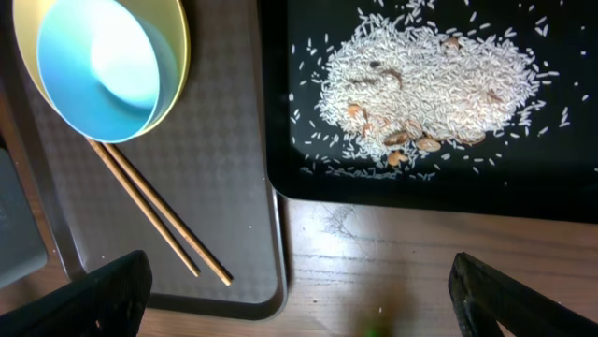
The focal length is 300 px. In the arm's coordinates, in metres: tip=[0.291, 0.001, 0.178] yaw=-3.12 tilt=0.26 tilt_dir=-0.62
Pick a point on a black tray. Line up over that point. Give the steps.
Black tray: at (547, 164)
Spot straight below the gripper: (341, 151)
Gap right in the image ≈ 0.161 m
Gap up in the image ≈ -0.001 m
Image right, in the arm's axes = (cos(yaw), sin(yaw)) = (cos(-3.12), sin(-3.12)) = (-1.000, -0.022)
Image up, in the arm's axes = (-sin(yaw), cos(yaw)) = (0.022, -1.000)
Move = gap right · image right + gap up · image up = 0.161 · (-1.000, -0.022) + (-0.001) · (0.022, -1.000) = (-0.161, -0.003) m
New position = tip + move = (0.291, 0.001) + (-0.161, -0.003) = (0.130, -0.002) m
Distance to move = √((-0.161)² + (-0.003)²) = 0.161 m
Lined up already (within 0.02 m)? 0.161 ≥ 0.02, so no
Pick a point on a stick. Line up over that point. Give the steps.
Stick: at (100, 151)
Spot straight below the gripper: (341, 151)
Gap right in the image ≈ -0.260 m
Gap up in the image ≈ -0.014 m
Image right, in the arm's axes = (cos(yaw), sin(yaw)) = (cos(-3.12), sin(-3.12)) = (-1.000, -0.022)
Image up, in the arm's axes = (-sin(yaw), cos(yaw)) = (0.022, -1.000)
Move = gap right · image right + gap up · image up = -0.260 · (-1.000, -0.022) + (-0.014) · (0.022, -1.000) = (0.260, 0.020) m
New position = tip + move = (0.291, 0.001) + (0.260, 0.020) = (0.551, 0.021) m
Distance to move = √(0.260² + 0.020²) = 0.261 m
Lined up already (within 0.02 m)? 0.261 ≥ 0.02, so no
